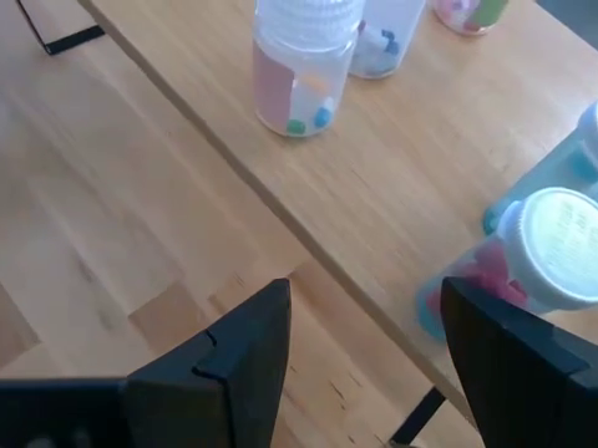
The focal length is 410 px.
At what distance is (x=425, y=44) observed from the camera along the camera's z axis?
187mm

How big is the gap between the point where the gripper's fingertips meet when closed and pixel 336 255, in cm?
3.3

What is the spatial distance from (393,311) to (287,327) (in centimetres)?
4.8

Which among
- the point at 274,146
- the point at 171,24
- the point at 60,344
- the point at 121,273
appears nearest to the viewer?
the point at 274,146

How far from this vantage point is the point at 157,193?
30.1 cm

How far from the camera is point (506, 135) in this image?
0.554 ft

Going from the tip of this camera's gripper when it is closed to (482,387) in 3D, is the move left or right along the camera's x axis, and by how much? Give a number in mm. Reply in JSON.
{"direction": "right", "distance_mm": 18}

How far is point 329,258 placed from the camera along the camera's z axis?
0.458 ft

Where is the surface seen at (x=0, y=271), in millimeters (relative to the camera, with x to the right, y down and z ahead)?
(-185, 30, 266)

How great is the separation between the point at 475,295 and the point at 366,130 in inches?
3.66

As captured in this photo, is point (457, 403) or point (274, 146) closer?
point (457, 403)

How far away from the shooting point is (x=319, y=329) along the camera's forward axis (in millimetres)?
272

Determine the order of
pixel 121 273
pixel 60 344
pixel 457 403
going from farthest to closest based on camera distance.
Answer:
pixel 121 273 → pixel 60 344 → pixel 457 403

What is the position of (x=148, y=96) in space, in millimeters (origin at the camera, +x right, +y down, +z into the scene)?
(-120, -103, 337)

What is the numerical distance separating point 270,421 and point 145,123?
29.0cm

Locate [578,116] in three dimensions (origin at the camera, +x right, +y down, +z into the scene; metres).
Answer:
(0.133, -0.051, 0.179)

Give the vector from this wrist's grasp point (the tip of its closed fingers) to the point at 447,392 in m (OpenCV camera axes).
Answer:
(0.029, 0.037, 0.021)

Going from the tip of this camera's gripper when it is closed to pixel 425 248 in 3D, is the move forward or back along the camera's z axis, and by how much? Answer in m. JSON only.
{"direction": "forward", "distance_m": 0.035}

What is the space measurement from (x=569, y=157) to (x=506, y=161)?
5.9 cm

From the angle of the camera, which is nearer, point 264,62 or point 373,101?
point 264,62

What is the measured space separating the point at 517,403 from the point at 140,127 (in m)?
0.32

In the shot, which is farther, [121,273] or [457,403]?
[121,273]

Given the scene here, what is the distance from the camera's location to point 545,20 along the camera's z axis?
207mm

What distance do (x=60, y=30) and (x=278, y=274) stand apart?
0.28 metres

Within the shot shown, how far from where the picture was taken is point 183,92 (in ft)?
0.53

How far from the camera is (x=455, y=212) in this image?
0.15m

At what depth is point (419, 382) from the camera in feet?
0.87
